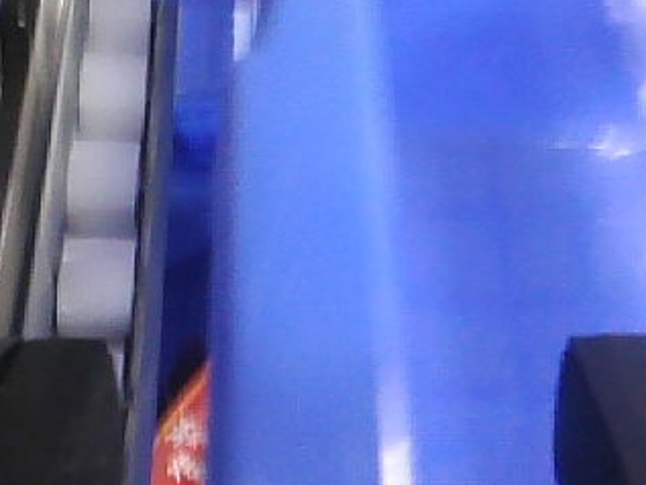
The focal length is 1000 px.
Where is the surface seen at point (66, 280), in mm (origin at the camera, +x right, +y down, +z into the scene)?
(-82, 12, 329)

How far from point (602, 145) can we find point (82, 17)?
7.72 inches

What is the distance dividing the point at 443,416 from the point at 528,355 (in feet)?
0.11

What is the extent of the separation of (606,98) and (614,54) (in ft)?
0.08

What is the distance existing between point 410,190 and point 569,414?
0.24m

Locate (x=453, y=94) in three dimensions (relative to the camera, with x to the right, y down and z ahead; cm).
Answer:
(4.4, -5.0, 34.1)

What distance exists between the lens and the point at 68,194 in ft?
1.11

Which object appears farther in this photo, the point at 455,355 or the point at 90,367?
the point at 455,355

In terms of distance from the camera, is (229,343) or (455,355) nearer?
(229,343)

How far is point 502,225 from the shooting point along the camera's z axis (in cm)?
34.2

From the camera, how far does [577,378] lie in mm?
107

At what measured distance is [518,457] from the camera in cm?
30.8

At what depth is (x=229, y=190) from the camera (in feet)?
0.43

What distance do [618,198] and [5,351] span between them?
0.28 meters

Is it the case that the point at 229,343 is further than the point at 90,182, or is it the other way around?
the point at 90,182

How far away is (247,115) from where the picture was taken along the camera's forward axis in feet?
0.44

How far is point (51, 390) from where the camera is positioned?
103 mm

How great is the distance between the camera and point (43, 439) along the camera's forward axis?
96mm

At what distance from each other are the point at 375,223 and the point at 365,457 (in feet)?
0.10

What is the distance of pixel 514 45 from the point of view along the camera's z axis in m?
0.32

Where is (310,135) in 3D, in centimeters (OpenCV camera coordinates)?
(-0.2, -1.4, 13.2)
